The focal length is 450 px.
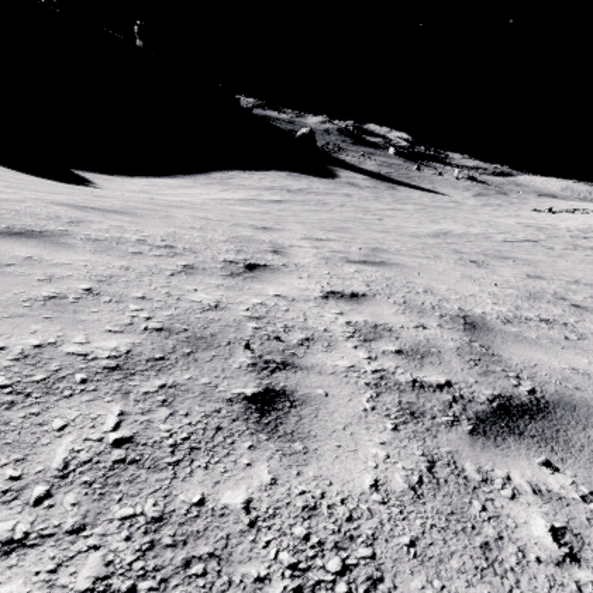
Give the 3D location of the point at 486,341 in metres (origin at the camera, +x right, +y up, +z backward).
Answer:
(1.51, -0.34, -3.79)

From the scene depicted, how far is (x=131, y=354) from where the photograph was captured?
216 centimetres

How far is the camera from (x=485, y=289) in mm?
6221

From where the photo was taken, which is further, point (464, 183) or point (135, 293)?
point (464, 183)

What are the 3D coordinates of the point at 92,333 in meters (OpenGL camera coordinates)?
(-1.04, -0.18, -2.26)

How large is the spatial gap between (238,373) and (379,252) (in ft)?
19.7

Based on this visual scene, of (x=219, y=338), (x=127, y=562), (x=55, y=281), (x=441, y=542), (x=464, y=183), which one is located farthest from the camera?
(x=464, y=183)

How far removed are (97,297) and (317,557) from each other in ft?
6.62

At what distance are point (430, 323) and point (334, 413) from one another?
6.91 feet

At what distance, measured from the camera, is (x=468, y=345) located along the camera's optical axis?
3.57m

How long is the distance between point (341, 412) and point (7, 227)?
359cm

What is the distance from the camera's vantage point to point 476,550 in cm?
152

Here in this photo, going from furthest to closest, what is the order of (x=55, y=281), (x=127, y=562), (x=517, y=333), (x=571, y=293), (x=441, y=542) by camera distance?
(x=571, y=293) > (x=517, y=333) > (x=55, y=281) > (x=441, y=542) > (x=127, y=562)

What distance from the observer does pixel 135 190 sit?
76.0 ft

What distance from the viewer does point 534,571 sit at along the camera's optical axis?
1.49 meters

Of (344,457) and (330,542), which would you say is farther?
(344,457)

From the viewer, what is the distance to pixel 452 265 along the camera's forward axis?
795 cm

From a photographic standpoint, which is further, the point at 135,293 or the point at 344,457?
the point at 135,293

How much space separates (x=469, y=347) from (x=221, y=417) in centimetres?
232

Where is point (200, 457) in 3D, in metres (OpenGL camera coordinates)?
(-0.33, -0.54, -1.60)

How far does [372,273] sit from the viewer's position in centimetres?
564

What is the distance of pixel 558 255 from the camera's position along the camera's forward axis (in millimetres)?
13895

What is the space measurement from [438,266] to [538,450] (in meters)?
5.46
